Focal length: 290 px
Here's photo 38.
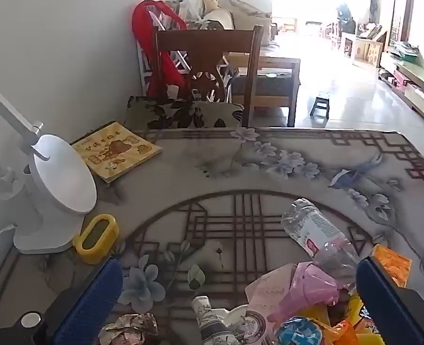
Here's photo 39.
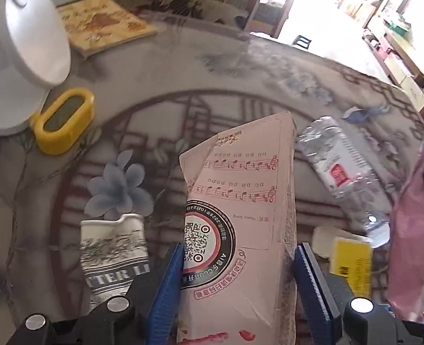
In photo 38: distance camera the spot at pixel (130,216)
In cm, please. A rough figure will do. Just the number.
49
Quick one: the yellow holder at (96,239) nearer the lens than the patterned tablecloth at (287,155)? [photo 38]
Yes
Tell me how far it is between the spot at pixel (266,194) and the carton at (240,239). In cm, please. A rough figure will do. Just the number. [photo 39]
2
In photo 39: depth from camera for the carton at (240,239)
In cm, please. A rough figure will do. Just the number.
12
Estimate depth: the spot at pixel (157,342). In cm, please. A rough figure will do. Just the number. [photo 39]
7
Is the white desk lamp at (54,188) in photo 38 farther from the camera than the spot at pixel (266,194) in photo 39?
Yes
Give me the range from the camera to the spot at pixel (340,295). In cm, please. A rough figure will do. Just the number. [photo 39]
8
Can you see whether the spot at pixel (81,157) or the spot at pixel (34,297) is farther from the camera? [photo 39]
spot at pixel (81,157)
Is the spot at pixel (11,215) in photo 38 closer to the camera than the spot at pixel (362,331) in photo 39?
No
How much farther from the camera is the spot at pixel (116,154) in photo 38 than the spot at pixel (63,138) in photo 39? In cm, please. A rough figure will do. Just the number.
37
